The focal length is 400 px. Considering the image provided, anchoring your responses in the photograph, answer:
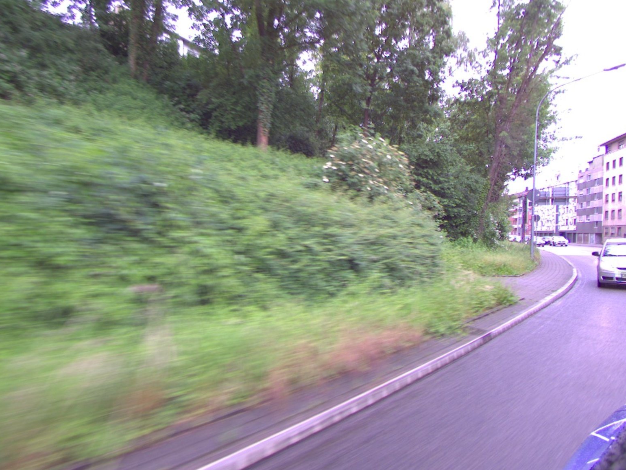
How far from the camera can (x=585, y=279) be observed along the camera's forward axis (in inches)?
622

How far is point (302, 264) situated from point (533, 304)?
5716 mm

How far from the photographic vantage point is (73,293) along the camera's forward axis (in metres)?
3.56

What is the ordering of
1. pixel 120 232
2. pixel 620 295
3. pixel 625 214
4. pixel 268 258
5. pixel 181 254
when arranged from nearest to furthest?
pixel 120 232 < pixel 181 254 < pixel 268 258 < pixel 620 295 < pixel 625 214

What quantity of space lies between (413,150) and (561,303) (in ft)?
45.1

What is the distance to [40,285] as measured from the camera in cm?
358

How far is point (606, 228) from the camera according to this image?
257ft

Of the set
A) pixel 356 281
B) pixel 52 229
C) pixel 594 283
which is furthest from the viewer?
pixel 594 283

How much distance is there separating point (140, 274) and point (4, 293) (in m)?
1.16

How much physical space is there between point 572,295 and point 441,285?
6212 mm

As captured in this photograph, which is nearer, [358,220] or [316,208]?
[316,208]

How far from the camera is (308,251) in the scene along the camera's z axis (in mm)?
6069

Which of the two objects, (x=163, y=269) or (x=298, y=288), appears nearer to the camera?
(x=163, y=269)

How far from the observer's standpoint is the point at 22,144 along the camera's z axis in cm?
483

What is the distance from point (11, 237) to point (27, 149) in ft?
5.63

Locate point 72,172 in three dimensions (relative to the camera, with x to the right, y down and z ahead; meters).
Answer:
(-2.54, -0.64, 4.07)

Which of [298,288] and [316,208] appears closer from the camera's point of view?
[298,288]

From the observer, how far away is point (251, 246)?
5.70m

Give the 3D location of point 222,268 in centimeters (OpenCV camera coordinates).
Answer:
(-115, 41, 504)

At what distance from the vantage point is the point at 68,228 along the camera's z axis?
385 centimetres

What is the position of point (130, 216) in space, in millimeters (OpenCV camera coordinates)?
(-2039, -193, 4368)

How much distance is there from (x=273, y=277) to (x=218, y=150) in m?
9.01

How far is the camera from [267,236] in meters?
6.06
